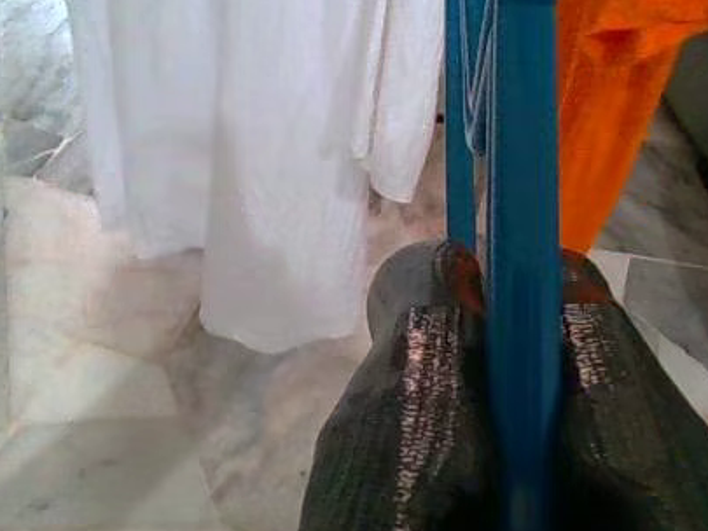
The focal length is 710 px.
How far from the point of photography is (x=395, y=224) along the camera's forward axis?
1033mm

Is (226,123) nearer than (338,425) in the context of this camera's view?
No

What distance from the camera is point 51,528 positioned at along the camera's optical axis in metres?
0.734

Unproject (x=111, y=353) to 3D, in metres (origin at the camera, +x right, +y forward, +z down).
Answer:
(-0.282, 0.863, 0.105)

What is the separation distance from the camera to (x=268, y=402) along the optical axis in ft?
2.759

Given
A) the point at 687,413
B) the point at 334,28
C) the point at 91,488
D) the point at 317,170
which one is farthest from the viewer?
the point at 91,488

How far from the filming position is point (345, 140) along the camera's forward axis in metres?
0.591

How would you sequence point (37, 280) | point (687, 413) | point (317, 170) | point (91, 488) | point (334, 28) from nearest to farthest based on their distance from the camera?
point (687, 413) < point (334, 28) < point (317, 170) < point (91, 488) < point (37, 280)

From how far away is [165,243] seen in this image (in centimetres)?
90.0

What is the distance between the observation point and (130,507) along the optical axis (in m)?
0.753

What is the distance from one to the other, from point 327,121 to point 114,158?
0.319 meters

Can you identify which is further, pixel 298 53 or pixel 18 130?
pixel 18 130

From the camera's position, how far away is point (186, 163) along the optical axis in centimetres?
76.5

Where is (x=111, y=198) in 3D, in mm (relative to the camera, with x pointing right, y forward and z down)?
(-276, 846, -77)

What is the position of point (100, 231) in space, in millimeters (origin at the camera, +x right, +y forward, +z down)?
(-330, 968, -44)

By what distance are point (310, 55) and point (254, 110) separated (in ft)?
0.238

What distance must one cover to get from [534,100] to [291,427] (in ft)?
2.585

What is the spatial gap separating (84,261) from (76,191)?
12.4 centimetres

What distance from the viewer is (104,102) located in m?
0.731

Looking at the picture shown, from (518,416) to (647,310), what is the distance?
1.018 meters

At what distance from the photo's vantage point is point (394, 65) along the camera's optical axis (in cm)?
51.5

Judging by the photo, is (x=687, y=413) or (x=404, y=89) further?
(x=404, y=89)

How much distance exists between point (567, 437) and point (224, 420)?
797 millimetres
